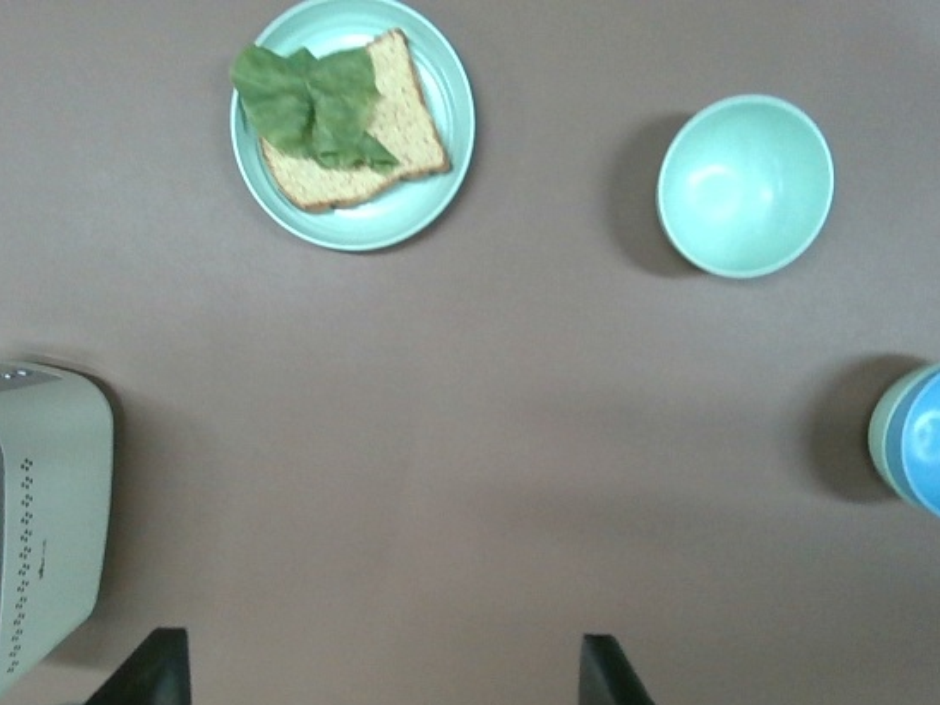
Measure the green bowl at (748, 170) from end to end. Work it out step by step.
Actual size: about 13.8 cm
Edge pixels: (745, 95), (745, 277)
Size in pixels = 277 - 95 = 182 px
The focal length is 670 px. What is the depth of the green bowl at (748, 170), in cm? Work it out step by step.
Depth = focal length * actual size / size in pixels = 670 * 13.8 / 182 = 50.8 cm
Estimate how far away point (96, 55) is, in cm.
55.9
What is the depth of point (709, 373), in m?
0.591
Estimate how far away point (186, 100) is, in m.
0.563
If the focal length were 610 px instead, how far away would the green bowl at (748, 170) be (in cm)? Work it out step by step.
Depth = focal length * actual size / size in pixels = 610 * 13.8 / 182 = 46.3 cm
